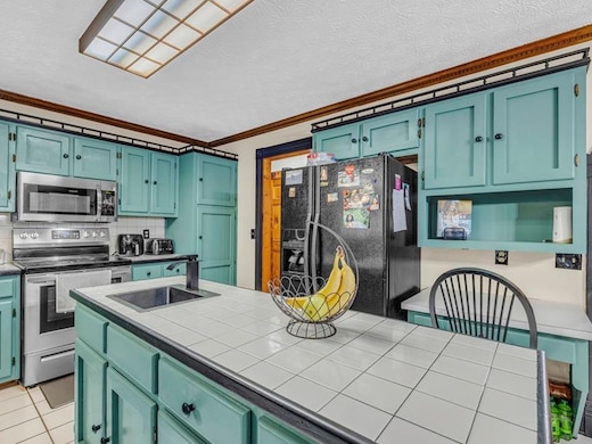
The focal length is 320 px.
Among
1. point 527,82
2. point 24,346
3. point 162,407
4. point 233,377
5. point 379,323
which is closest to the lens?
point 233,377

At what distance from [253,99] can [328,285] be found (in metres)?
2.41

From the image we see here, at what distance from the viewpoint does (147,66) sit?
2343 millimetres

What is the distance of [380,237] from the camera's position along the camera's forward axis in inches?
79.6

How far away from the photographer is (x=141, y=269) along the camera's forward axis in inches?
125

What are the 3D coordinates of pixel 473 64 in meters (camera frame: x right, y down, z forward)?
(1.28, -1.15, 2.42)

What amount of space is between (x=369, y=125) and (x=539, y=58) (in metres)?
1.19

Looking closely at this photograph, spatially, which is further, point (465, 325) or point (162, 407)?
point (465, 325)

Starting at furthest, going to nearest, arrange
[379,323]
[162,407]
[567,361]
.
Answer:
[567,361] > [379,323] > [162,407]

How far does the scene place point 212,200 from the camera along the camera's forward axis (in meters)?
3.93

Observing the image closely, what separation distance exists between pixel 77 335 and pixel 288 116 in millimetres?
2760

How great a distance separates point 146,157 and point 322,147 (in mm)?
2047

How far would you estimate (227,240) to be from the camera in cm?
410

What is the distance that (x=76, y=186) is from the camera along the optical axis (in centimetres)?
299

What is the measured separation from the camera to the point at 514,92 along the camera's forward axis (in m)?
2.02

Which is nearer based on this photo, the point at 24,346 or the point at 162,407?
the point at 162,407

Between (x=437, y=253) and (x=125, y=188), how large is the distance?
3.08 metres

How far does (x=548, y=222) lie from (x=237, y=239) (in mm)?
3150

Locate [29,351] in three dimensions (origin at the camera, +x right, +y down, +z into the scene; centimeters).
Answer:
(-206, 99, 239)

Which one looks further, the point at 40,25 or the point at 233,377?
the point at 40,25

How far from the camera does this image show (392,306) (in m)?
2.06

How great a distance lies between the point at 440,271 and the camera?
8.44 feet

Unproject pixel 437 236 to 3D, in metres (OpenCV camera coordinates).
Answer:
(1.05, 0.11, 2.44)
